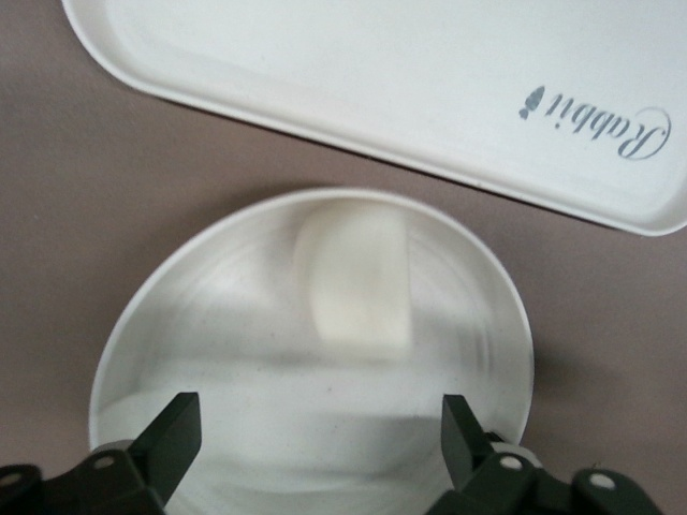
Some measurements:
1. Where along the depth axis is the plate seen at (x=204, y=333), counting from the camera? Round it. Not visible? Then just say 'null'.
The depth is 7 in.
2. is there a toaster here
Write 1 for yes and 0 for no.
0
